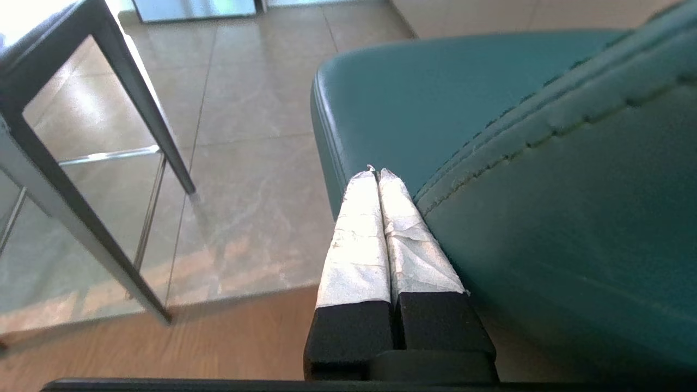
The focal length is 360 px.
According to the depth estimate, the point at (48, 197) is 46 cm from the camera.
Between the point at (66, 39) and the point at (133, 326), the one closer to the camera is the point at (66, 39).
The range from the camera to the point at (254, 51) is 187 cm.
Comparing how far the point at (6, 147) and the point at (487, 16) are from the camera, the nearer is the point at (6, 147).
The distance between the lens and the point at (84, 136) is 130 cm.
